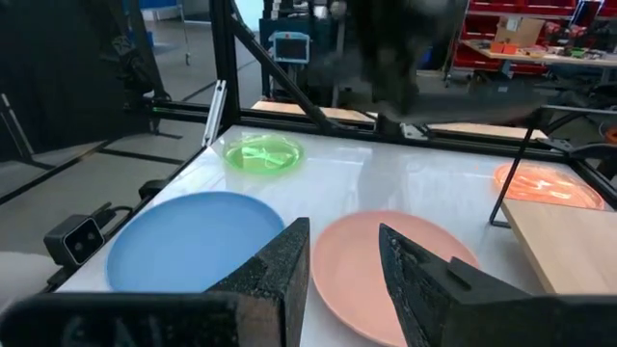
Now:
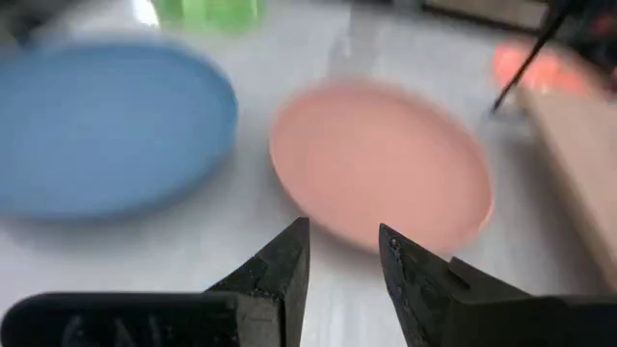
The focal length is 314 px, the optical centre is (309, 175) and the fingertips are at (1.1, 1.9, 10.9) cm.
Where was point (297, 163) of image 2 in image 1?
[329, 274]
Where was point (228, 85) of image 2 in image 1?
[276, 214]
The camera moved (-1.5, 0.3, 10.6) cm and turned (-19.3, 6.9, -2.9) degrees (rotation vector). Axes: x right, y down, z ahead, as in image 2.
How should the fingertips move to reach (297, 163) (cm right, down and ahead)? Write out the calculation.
In image 1: (329, 274)
Lens distortion: small
Without the rotation = (329, 274) rotated by (19.3, -6.9, 2.9) degrees = (289, 165)
Disparity in x = 289 - 297 = -8 px, too small to triangulate
Depth by eye ≈ 25.6 cm
Right of the camera = (x - centre x) · depth / focal length = (297 - 309) · 25.6 / 314 = -1.0 cm
Down from the camera = (y - centre y) · depth / focal length = (163 - 175) · 25.6 / 314 = -1.0 cm
Offset = (right, down, depth) - fingertips = (-1.0, -1.0, 25.6) - (1.1, 1.9, 10.9) = (-2.1, -2.9, 14.7) cm
Between the fingers? no
